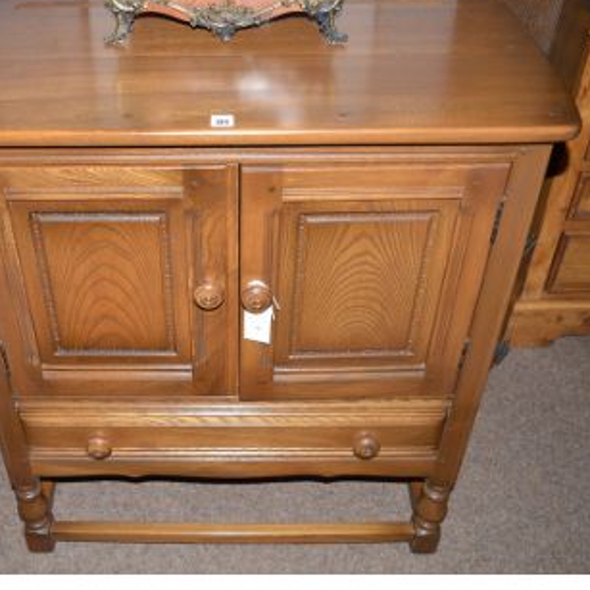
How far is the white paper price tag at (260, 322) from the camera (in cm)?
140.3
